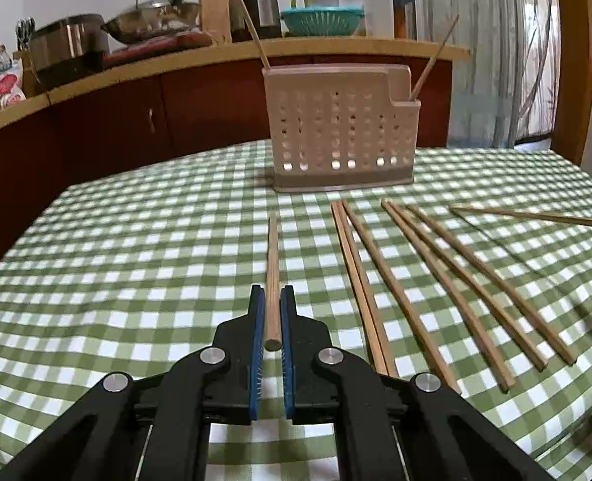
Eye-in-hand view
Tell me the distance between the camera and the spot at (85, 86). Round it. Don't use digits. Fifty-eight centimetres.
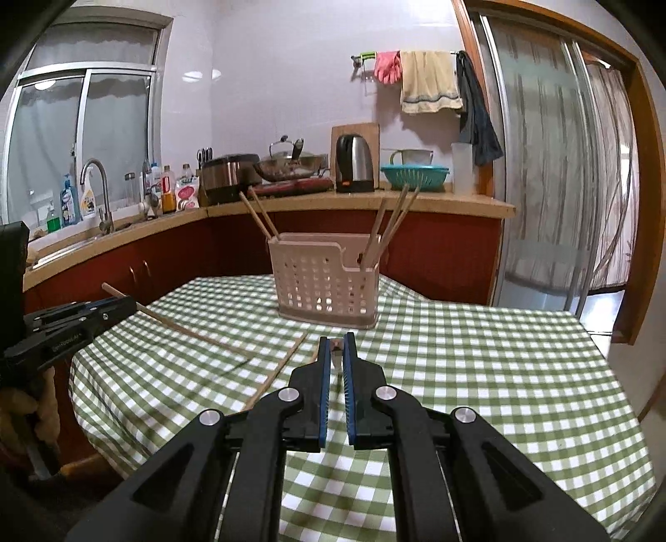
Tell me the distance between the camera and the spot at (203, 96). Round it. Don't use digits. One hundred twenty-nine centimetres.
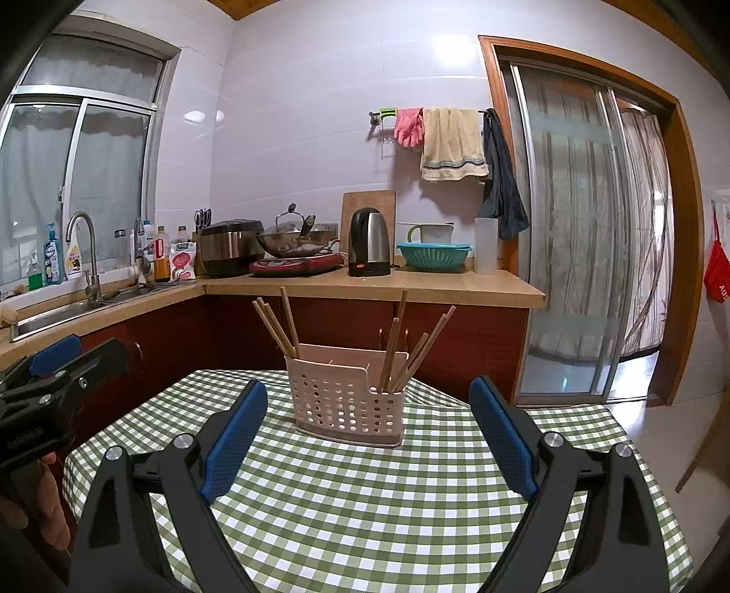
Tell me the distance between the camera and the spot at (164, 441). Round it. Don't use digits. Thirty-six centimetres.
